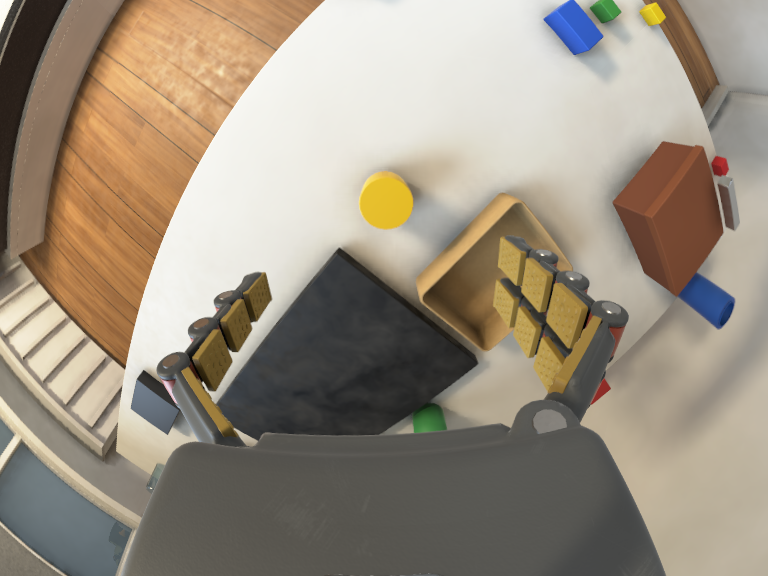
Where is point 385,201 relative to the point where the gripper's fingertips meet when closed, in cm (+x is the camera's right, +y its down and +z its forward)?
(0.2, -7.5, 10.6)

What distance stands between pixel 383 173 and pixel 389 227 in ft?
0.200

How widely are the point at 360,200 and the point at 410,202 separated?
0.047 m

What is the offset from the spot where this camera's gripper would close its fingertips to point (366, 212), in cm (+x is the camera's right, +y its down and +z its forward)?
(-1.6, -6.6, 11.1)

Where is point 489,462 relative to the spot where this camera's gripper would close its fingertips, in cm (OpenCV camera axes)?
(1.9, 3.5, -12.6)

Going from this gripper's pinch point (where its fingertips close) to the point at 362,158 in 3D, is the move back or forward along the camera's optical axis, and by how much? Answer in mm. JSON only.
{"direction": "forward", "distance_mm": 145}

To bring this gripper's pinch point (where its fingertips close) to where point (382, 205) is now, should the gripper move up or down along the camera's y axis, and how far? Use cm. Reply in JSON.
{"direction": "up", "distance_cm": 7.2}

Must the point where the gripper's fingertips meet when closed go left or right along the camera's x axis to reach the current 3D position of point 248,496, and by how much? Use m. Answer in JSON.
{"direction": "left", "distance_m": 0.021}

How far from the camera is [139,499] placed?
1.083 metres

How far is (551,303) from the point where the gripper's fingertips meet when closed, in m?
0.092

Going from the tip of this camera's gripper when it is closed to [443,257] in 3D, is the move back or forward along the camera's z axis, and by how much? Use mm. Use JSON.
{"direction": "forward", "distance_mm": 178}

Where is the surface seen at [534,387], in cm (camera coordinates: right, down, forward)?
(27.4, 18.1, 48.4)

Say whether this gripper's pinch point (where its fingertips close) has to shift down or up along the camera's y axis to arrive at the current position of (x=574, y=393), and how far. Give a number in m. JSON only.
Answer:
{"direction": "down", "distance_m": 0.031}

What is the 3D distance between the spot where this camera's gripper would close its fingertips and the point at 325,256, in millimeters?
212

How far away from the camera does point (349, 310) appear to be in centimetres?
37.6

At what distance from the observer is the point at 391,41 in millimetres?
251

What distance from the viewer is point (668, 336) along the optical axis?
68.0 cm

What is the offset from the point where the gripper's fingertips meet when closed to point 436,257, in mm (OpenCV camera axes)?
(65, -31, 194)

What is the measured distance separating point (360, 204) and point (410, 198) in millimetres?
47

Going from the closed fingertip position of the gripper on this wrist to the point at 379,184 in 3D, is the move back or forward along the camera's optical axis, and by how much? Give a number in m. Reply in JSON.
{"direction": "forward", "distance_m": 0.099}
